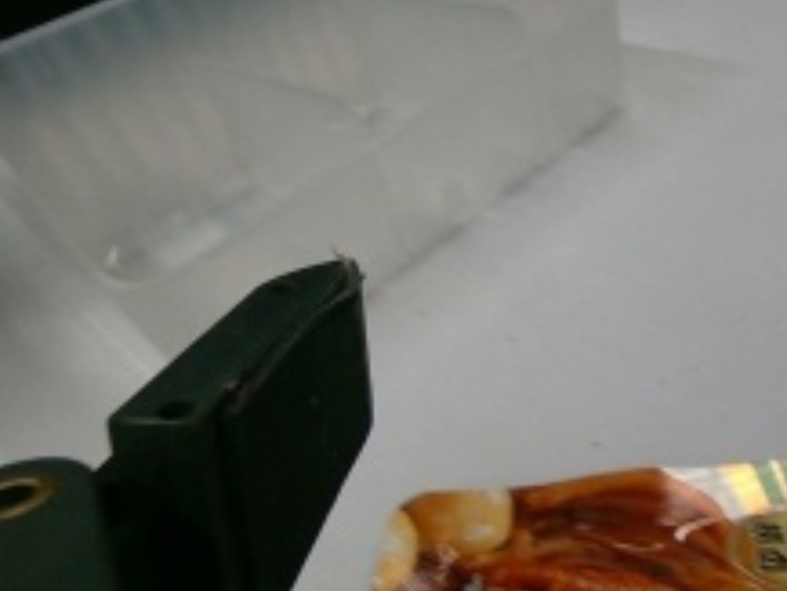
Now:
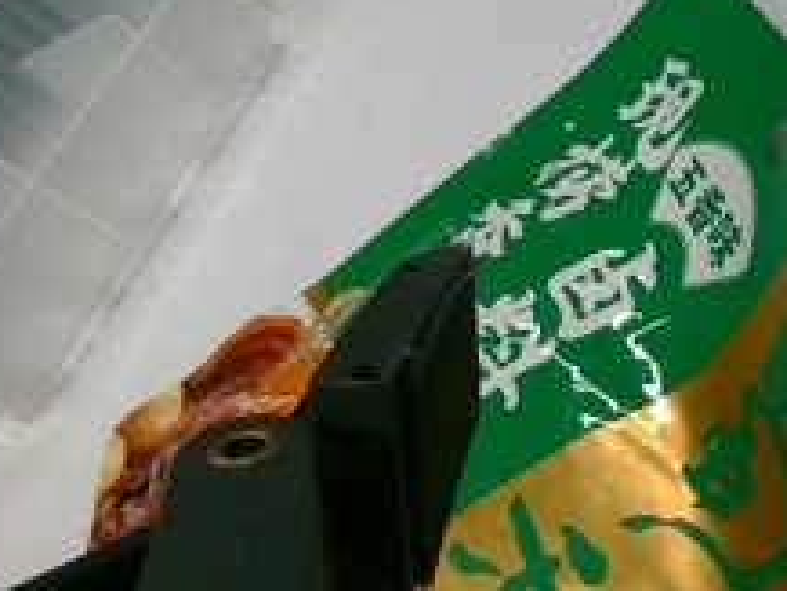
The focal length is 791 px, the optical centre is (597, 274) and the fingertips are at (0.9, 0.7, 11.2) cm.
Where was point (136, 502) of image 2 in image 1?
out of view
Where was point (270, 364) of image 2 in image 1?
[674, 547]
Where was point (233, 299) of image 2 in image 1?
[570, 402]
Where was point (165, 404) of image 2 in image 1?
[481, 508]
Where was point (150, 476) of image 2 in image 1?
out of view
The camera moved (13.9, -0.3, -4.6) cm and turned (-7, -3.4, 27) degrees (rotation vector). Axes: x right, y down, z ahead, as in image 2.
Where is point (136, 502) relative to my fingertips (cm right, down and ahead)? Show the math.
Same point in image 1: out of view, so can't triangulate
Estimated depth ≈ 22.2 cm
Right of the camera ≈ -13.1 cm
Down from the camera ≈ 6.4 cm
Offset = (right, down, depth) - fingertips = (-13.1, 6.4, 22.2) - (0.9, 0.7, 11.2) = (-14.0, 5.7, 11.0) cm
Between the fingers? no
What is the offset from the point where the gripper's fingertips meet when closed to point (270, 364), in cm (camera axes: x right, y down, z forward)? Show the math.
Same point in image 1: (674, 547)
Lens distortion: small
Corrected for the turn = (674, 547) rotated by (7, 3.4, -27) degrees = (809, 375)
Disparity in x = 809 - 270 = 539 px
Pixels from centre = 809 - 597 = 212 px
Depth = (focal length * move right - pixels from centre * move ahead) / disparity = (791 * 13.9 - 212 * (-4.6)) / 539 = (10994.9 - (-975.2)) / 539 = 11970.1 / 539 = 22.2 cm
Right of the camera = (x - centre x) * depth / focal length = (270 - 597) * 22.2 / 791 = -9.2 cm
Down from the camera = (y - centre y) * depth / focal length = (364 - 274) * 22.2 / 791 = 2.5 cm
Offset = (right, down, depth) - fingertips = (-9.2, 2.5, 22.2) - (0.9, 0.7, 11.2) = (-10.1, 1.8, 11.0) cm
Between the fingers? no
